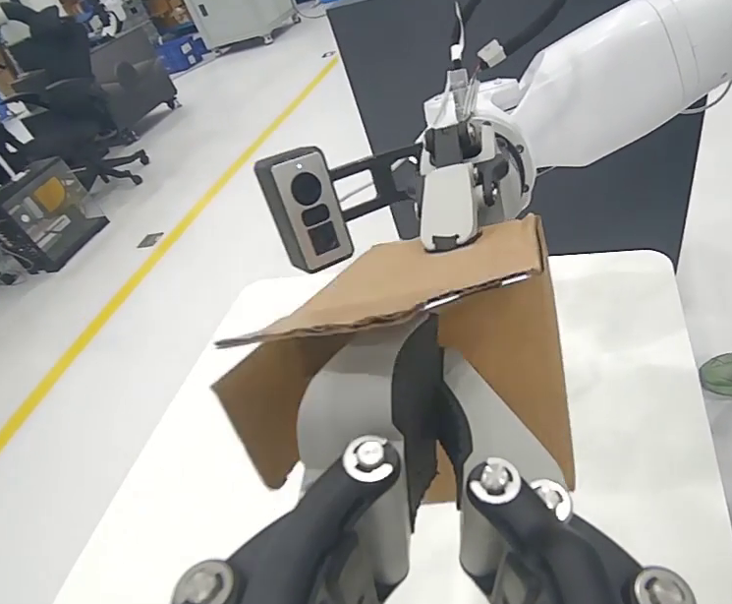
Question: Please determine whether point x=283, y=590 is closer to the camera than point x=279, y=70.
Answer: Yes.

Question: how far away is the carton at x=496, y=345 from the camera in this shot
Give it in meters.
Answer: 0.14 m.

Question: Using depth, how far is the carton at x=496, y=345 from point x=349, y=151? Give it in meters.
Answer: 2.75 m.

